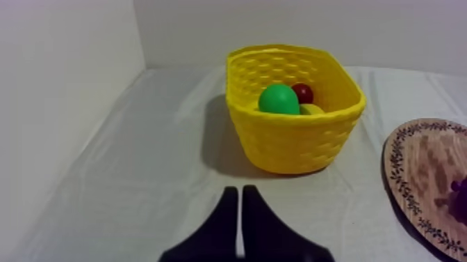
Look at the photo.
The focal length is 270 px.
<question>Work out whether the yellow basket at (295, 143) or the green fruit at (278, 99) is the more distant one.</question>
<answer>The green fruit sits farther back.</answer>
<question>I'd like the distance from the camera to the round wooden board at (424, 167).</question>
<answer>0.335 m or so.</answer>
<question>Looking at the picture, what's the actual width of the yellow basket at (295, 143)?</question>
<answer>I'd say 0.166 m.</answer>
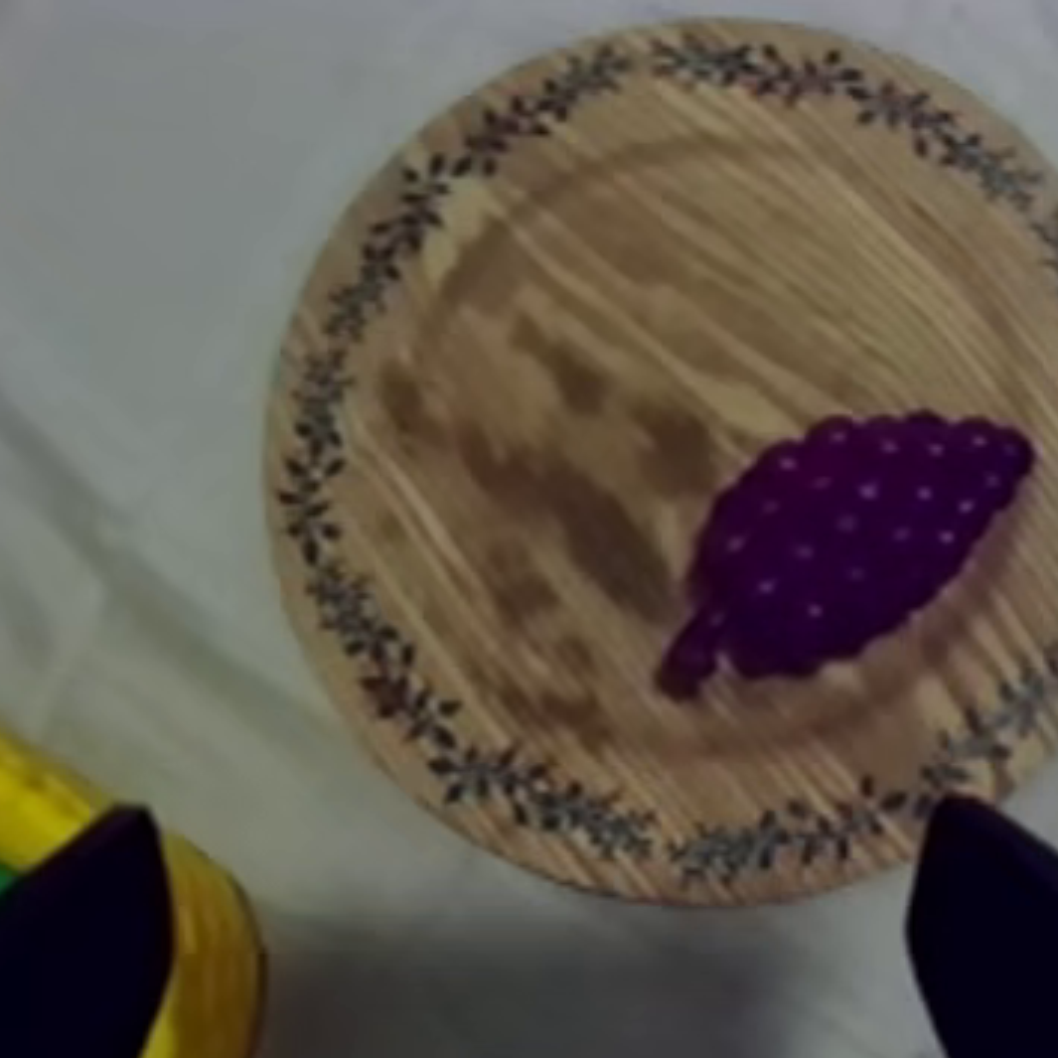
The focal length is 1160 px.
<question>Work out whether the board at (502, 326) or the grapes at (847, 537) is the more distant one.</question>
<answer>The board sits farther back.</answer>
